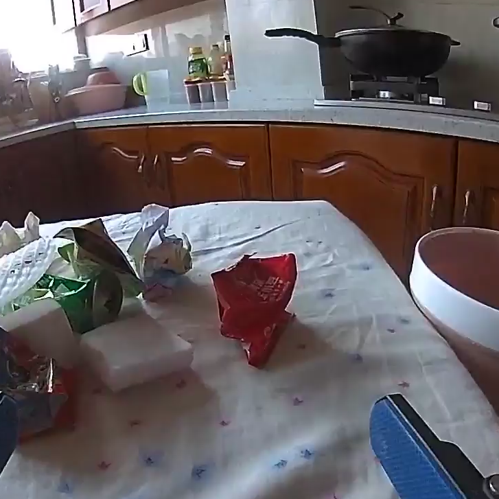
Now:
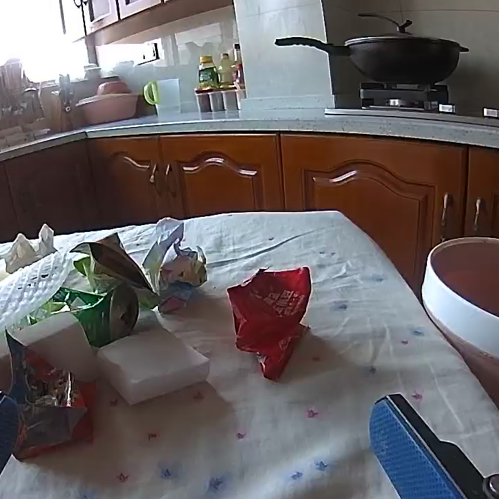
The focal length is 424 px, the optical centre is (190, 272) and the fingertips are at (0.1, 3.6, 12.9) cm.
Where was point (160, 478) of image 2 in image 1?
[142, 466]
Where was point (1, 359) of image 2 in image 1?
out of view
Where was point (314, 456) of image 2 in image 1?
[298, 444]
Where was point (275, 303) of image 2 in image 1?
[260, 289]
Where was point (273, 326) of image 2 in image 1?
[257, 313]
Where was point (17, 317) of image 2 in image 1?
[0, 303]
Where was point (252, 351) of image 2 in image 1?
[236, 338]
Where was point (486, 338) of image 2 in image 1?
[474, 327]
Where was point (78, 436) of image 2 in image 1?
[60, 424]
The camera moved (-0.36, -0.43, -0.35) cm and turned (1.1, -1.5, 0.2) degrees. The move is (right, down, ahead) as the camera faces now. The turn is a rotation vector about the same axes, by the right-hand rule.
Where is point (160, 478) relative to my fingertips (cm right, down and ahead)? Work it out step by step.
Match in image 1: (142, 466)
Lens distortion: too large to triangulate
Depth ≈ 21.4 cm
Right of the camera ≈ -1.7 cm
Down from the camera ≈ 11.3 cm
From the fingertips = (right, down, depth) − fingertips = (-1.7, 11.3, 21.4) − (0.1, 3.6, 12.9) = (-1.8, 7.7, 8.5) cm
Between the fingers? no
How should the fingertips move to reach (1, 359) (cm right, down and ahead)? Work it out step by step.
Match in image 1: out of view, so can't triangulate
Depth ≈ 25.8 cm
Right of the camera ≈ -12.6 cm
Down from the camera ≈ 5.7 cm
From the fingertips = (right, down, depth) − fingertips = (-12.6, 5.7, 25.8) − (0.1, 3.6, 12.9) = (-12.7, 2.1, 12.9) cm
Between the fingers? no
